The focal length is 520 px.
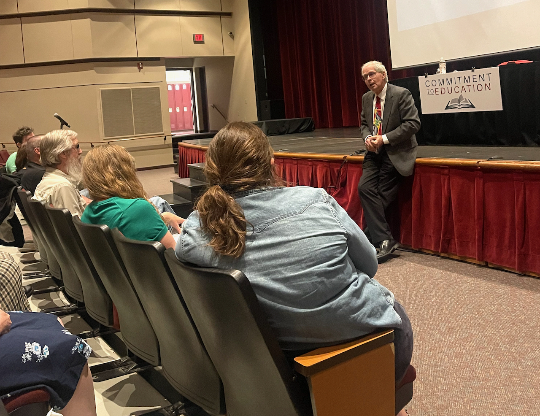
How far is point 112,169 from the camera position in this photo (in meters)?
2.17

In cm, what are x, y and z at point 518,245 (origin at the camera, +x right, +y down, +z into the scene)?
(143, 22, 302)

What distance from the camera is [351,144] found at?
5629mm

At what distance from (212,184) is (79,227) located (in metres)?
0.86

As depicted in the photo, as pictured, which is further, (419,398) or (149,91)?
(149,91)

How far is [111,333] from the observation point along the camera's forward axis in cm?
260

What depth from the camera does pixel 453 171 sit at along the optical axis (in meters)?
3.40

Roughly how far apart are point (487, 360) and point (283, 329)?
1.28 metres

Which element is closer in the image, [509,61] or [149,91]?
[509,61]

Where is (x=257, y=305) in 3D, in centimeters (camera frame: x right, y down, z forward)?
(-3, 20, 109)

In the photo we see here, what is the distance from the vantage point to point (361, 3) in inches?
361

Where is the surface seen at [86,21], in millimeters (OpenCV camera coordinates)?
(-3319, -3380, 9484)

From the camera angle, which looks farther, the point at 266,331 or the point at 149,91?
the point at 149,91

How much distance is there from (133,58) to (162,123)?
1.37 meters

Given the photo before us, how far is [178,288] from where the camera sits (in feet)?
4.58

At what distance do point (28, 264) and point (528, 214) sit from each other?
3.69 meters

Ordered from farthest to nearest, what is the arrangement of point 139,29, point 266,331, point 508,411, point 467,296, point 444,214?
point 139,29 → point 444,214 → point 467,296 → point 508,411 → point 266,331

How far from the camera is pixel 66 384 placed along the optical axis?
1413 mm

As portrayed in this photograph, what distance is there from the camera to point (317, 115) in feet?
34.6

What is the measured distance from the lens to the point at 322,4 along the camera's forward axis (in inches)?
390

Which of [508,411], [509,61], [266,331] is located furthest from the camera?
[509,61]

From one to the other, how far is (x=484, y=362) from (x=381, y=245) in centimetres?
158

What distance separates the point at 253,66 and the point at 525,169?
8.25 metres
